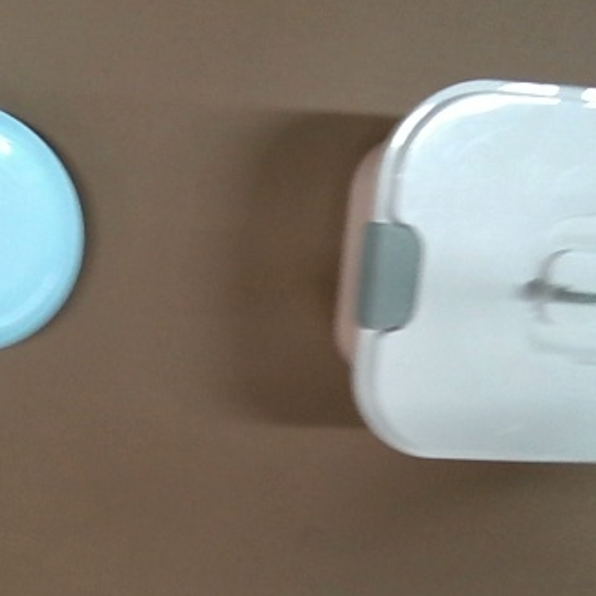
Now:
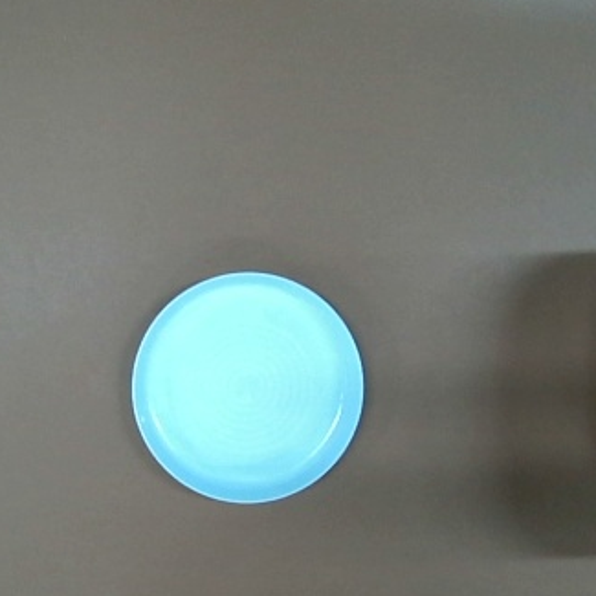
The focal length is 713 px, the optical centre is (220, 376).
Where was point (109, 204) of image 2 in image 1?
out of view
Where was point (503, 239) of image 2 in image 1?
[247, 87]
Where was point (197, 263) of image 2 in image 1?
out of view
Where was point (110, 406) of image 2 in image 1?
out of view
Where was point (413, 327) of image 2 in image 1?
[145, 176]
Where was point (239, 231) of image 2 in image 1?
out of view
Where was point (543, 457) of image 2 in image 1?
[274, 324]
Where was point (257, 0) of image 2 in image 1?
out of view
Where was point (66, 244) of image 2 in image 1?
out of view
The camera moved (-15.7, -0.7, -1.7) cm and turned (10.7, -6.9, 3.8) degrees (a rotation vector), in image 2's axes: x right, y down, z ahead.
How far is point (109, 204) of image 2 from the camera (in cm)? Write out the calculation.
In image 1: out of view, so can't triangulate
Depth by eye ≈ 57.6 cm
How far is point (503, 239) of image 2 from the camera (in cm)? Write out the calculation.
In image 1: (247, 87)
Lens distortion: small
Without the rotation = (247, 87) rotated by (-10.7, 6.9, -3.8) degrees = (316, 227)
Shift in x = 316 - 503 = -187 px
Pixels from centre = 316 - 220 = 96 px
Depth = (focal length · move right - pixels from centre · move ahead) / shift = (713 · (-15.7) - 96 · (-1.7)) / (-187) = (-11194.1 - (-163.2)) / (-187) = -11030.9 / (-187) = 59.0 cm
